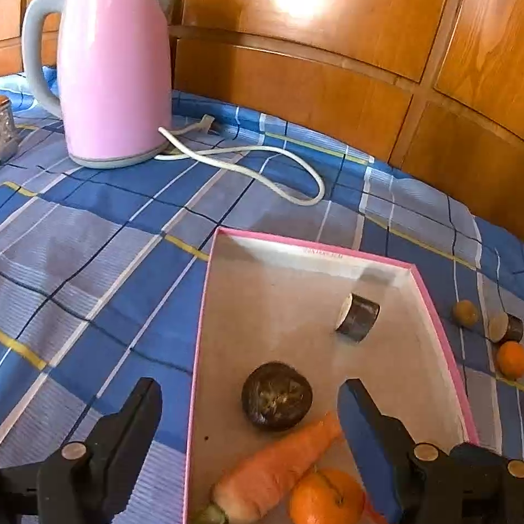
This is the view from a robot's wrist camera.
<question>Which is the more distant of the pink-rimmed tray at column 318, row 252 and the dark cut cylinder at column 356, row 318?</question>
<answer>It's the pink-rimmed tray.</answer>
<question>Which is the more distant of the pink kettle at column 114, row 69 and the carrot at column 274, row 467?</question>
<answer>It's the pink kettle.</answer>
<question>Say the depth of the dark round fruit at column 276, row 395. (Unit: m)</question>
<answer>Looks like 0.186 metres.</answer>
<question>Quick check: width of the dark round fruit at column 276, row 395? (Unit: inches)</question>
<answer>1.6 inches or so.</answer>
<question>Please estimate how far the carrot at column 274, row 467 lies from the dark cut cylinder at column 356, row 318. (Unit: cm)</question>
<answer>About 12.6 centimetres, straight-line.</answer>
